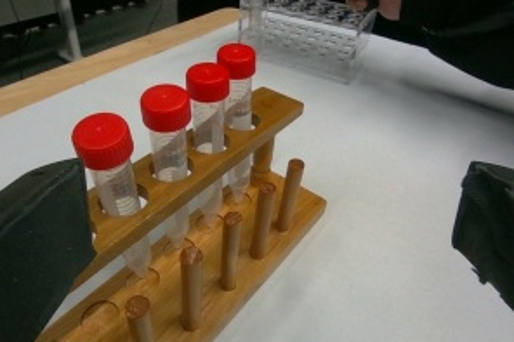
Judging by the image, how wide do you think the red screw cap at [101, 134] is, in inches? It's about 0.8in across.
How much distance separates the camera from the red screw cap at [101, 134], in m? Close to 0.140m.
